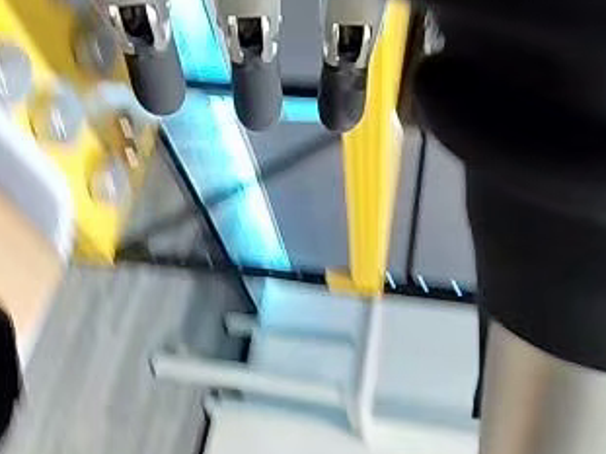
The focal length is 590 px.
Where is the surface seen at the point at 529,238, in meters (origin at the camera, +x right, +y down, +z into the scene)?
(0.026, 0.001, 0.067)

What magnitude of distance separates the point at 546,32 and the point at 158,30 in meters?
0.12

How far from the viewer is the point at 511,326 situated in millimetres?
77

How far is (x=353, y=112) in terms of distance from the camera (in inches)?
6.84

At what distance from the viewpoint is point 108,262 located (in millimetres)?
968

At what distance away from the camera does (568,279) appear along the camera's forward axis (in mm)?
67

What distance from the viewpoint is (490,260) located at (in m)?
0.07

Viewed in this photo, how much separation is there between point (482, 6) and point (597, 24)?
1.1 centimetres

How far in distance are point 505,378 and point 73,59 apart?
852mm

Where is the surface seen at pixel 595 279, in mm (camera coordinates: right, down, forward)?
(33, 6, 65)

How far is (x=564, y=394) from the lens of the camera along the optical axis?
77 mm

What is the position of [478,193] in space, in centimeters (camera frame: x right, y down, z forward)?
(2.2, -0.4, 7.2)

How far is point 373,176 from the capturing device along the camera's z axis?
2.158 ft

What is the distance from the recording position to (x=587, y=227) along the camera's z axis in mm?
62

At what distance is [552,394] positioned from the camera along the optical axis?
0.258 feet
